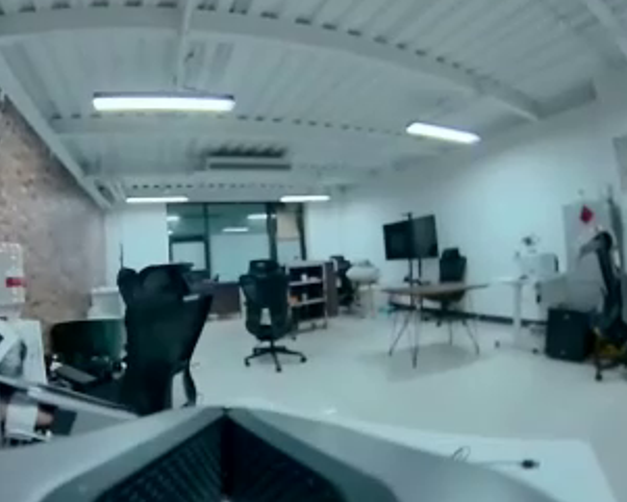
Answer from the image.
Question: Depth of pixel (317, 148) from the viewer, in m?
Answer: about 4.76 m

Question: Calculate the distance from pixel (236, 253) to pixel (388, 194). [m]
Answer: about 2.95 m

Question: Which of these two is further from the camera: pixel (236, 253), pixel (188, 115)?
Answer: pixel (236, 253)

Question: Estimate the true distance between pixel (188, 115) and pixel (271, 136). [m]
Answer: about 1.05 m

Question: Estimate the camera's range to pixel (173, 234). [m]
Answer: about 4.15 m

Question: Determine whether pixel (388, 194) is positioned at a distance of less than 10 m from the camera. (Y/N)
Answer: Y

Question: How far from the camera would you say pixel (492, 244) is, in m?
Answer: about 4.33 m

